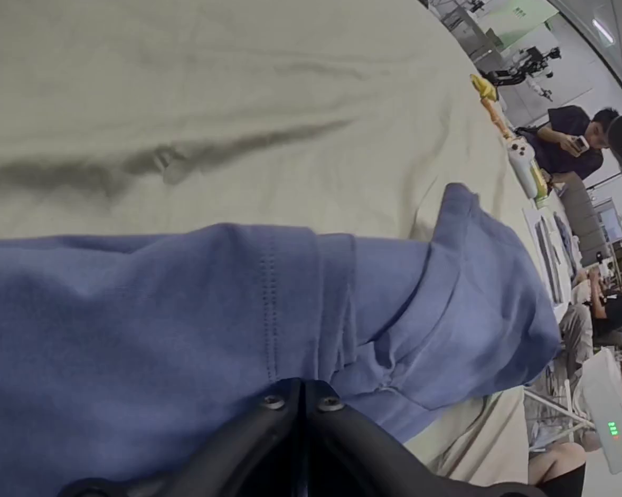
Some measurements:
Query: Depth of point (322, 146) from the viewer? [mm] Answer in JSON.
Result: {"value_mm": 175}
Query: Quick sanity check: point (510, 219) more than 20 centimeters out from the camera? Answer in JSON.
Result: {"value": true}
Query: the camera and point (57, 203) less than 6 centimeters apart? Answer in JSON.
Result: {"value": false}
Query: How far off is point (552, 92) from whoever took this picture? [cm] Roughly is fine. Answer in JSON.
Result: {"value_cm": 299}
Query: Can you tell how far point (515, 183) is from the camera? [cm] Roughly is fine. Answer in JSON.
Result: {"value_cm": 47}
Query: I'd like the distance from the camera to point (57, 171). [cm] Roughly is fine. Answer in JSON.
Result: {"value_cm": 9}
